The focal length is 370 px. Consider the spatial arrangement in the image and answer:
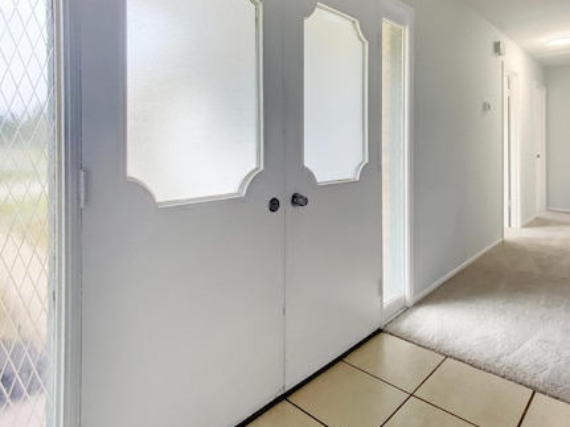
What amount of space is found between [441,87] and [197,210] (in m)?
2.37

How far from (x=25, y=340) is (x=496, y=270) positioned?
3.58 meters

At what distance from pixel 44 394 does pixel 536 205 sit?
22.1 feet

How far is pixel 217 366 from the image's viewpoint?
159 cm

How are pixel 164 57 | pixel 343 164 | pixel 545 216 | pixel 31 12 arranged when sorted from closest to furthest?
pixel 31 12, pixel 164 57, pixel 343 164, pixel 545 216

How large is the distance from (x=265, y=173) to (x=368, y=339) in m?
1.34

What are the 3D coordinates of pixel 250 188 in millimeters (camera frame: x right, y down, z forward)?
(-144, -113, 1606)

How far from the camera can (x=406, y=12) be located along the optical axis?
7.93 feet

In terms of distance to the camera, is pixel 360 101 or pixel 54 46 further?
pixel 360 101

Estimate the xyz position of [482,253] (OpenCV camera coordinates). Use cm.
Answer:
(210, 41, 388)

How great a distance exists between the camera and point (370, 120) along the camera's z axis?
7.24ft

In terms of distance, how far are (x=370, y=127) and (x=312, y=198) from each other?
67 centimetres

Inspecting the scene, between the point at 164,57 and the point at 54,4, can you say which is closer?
the point at 54,4

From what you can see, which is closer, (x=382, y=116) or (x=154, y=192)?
(x=154, y=192)

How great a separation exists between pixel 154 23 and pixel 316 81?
33.5 inches

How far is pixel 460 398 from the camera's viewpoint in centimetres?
180

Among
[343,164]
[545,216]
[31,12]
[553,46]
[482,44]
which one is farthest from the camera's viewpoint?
[545,216]

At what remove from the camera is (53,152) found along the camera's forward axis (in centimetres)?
114

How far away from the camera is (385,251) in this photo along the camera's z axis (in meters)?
2.59

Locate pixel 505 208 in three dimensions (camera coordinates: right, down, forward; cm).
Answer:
(315, -8, 513)

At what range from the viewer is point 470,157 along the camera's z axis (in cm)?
345

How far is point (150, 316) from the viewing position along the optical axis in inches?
54.0

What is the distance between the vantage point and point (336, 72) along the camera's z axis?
1.96 m
